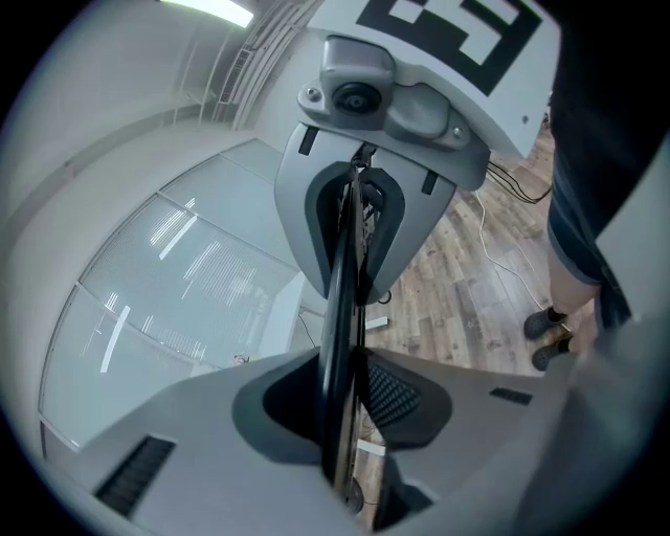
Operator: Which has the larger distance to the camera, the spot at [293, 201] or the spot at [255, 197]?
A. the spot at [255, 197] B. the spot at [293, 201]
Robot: A
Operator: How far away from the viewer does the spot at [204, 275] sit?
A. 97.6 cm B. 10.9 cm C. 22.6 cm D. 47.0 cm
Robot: A
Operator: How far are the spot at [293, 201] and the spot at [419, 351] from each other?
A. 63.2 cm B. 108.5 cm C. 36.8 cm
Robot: B
